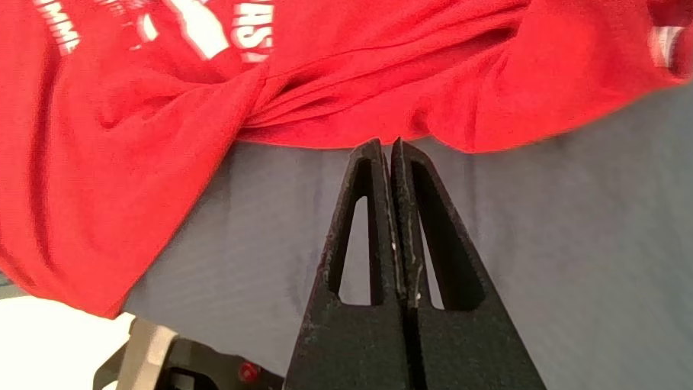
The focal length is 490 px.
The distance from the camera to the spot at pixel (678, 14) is 21 centimeters.
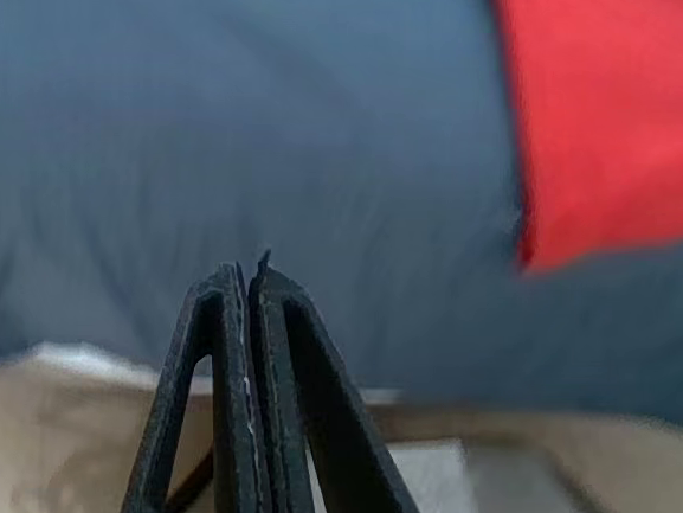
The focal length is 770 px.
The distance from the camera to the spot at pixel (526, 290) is 48 centimeters.
